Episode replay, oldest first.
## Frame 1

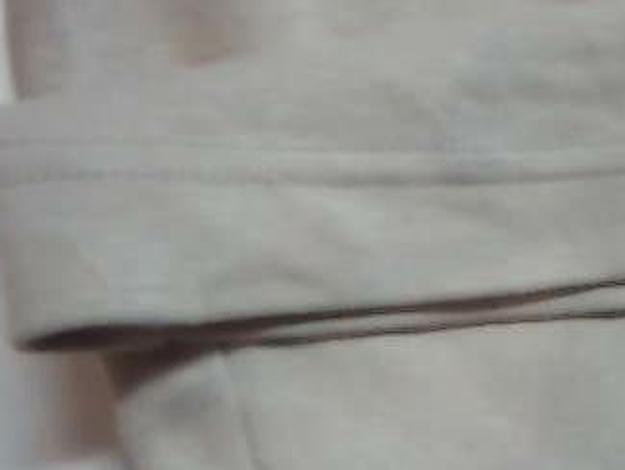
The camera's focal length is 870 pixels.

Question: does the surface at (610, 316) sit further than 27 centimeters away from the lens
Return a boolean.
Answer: False

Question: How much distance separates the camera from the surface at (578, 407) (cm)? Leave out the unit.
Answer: 14.6

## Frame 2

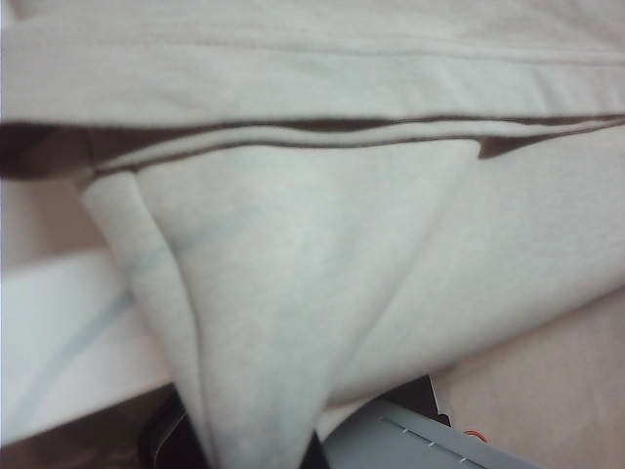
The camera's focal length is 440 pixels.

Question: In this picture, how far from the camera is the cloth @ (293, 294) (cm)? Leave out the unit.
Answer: 10.8

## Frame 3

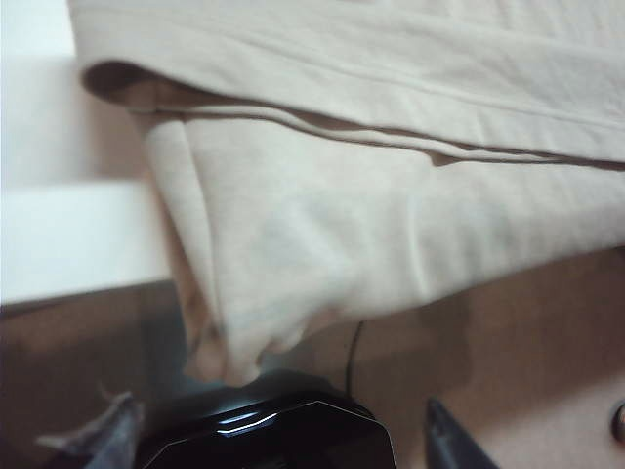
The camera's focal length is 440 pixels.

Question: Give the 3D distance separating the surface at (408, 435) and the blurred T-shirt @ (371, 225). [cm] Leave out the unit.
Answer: 93.2

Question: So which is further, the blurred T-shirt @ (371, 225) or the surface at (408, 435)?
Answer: surface at (408, 435)

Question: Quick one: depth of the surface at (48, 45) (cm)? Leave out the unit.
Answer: 14.2

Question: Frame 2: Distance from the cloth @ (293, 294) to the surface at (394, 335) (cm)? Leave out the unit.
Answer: 4.0

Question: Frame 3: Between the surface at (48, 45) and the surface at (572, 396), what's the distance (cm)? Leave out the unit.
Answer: 135.4

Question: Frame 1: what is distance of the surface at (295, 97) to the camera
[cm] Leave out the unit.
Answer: 13.1

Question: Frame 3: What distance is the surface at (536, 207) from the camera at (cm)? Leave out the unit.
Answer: 21.5

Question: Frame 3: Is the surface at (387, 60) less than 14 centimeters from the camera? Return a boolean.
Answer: False

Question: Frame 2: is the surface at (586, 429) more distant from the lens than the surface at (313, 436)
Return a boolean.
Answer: True

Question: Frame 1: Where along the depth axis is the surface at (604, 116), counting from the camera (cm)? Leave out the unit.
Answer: 15.1

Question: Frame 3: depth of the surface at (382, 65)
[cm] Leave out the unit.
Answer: 17.6

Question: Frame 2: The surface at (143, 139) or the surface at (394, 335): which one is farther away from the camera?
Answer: surface at (394, 335)

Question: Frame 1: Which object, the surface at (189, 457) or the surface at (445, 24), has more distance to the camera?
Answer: surface at (445, 24)

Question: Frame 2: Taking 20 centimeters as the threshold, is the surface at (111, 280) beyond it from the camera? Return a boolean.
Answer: False

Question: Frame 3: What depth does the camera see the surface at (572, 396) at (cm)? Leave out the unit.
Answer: 116.4

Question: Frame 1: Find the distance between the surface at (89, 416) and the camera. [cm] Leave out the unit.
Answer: 14.0

